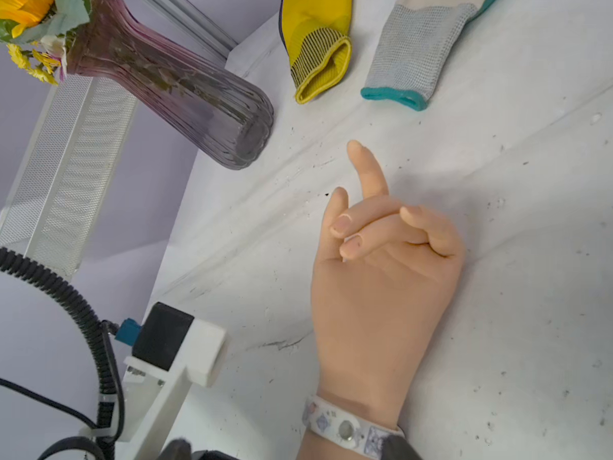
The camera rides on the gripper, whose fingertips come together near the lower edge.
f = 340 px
Query: distance left right from fingers to the yellow glove at (316, 6)?
Result: About 0.035 metres to the right, I think.
Query: How far forward of the tool tip is the white patterned watch strap, along the tool axis?
Result: 0.060 metres forward.
Query: What is the up/down distance the TCP must travel in the tool frame to align with the yellow glove at (316, 6)?
Result: 0.155 metres up.
Query: Where is the white patterned watch strap left-right relative to the gripper fingers, and how far?
Result: 0.035 metres to the right, roughly.
Query: What is the depth gap between the gripper fingertips and the yellow glove at (316, 6), along the approach direction only?
Result: It's 0.403 metres.
